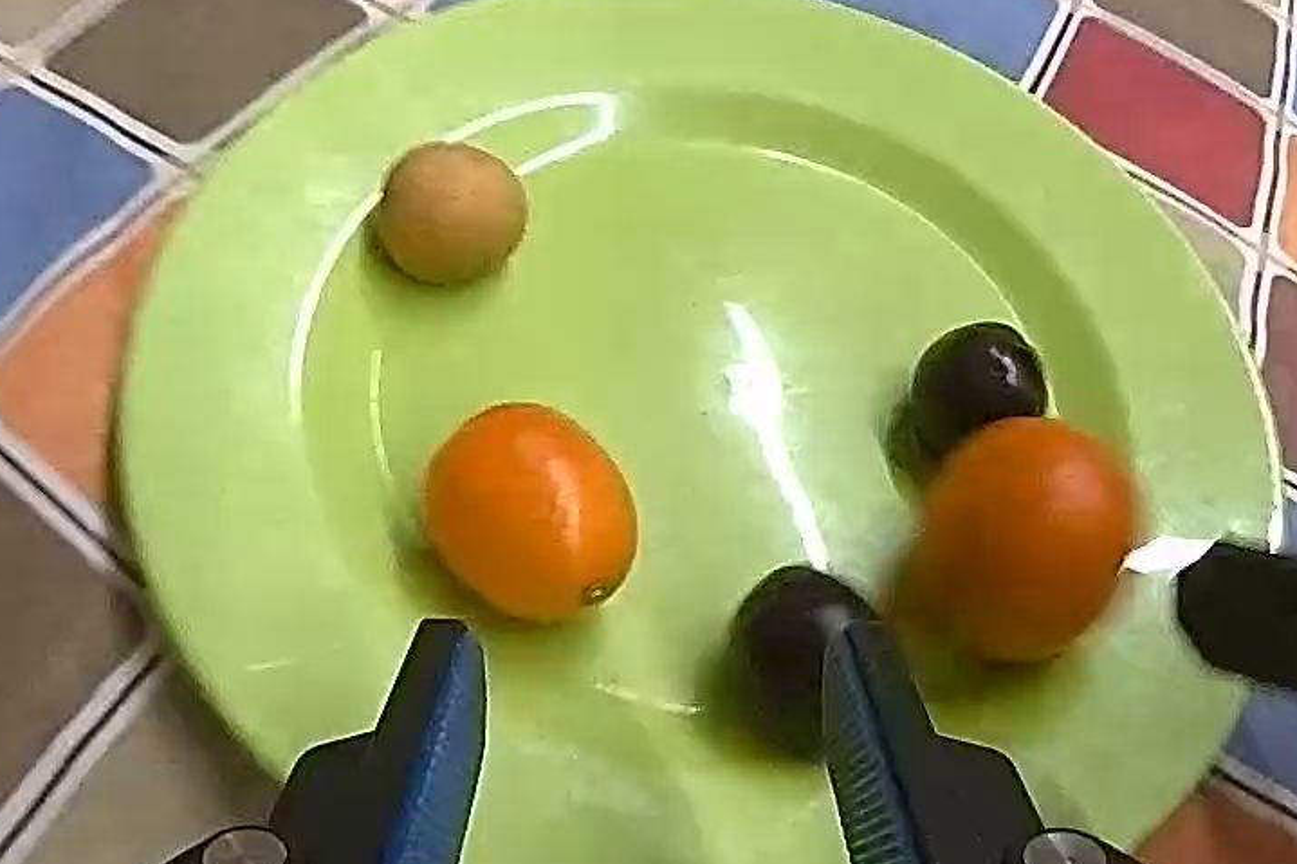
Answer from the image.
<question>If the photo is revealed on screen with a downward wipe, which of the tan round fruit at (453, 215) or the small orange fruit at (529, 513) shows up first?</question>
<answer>the tan round fruit</answer>
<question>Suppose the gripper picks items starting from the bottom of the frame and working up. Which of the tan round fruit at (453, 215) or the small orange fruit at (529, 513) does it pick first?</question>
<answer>the small orange fruit</answer>
